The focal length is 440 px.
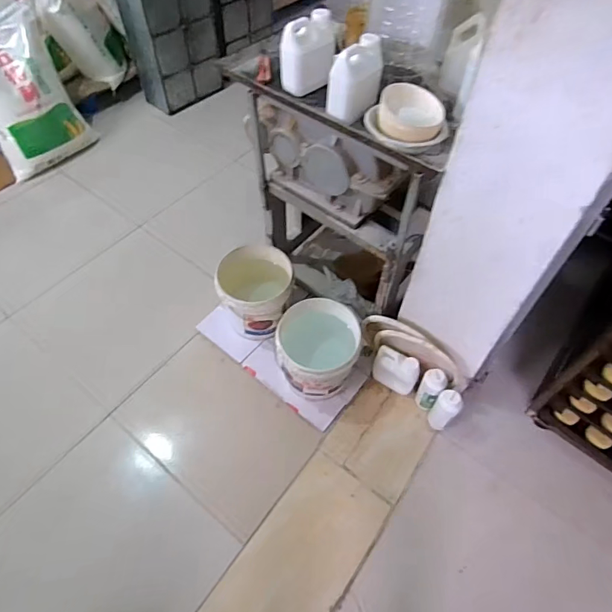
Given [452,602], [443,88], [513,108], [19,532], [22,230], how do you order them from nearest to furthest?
1. [513,108]
2. [443,88]
3. [452,602]
4. [19,532]
5. [22,230]

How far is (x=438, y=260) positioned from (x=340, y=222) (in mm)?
321

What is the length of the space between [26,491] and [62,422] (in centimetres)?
47.2

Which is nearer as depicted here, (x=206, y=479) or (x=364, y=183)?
(x=364, y=183)

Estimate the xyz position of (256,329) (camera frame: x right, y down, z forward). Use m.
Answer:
(-0.172, 0.077, 1.593)

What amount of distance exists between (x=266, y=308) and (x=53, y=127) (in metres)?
1.47

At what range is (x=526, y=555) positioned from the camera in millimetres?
1316

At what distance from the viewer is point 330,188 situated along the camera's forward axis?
1.30 m

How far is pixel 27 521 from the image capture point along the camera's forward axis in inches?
54.79

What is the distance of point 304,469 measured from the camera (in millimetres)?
1395

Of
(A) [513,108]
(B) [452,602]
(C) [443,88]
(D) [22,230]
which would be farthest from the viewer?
(D) [22,230]

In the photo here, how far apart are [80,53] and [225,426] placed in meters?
2.10

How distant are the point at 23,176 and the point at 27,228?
0.26 meters

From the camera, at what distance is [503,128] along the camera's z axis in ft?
2.52

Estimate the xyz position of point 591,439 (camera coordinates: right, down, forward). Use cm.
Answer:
(82.4, 37.9, 127.8)

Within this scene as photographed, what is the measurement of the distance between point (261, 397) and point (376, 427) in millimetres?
387

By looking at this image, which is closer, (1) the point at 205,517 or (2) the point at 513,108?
(2) the point at 513,108

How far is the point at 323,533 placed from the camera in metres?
1.32

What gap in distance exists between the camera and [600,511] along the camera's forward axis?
1.33 metres

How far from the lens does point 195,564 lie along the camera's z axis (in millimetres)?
1291

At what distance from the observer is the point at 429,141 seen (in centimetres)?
94.1

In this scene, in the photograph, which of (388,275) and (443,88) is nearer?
(443,88)

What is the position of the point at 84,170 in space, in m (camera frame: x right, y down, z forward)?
(-1.102, -0.683, 2.196)
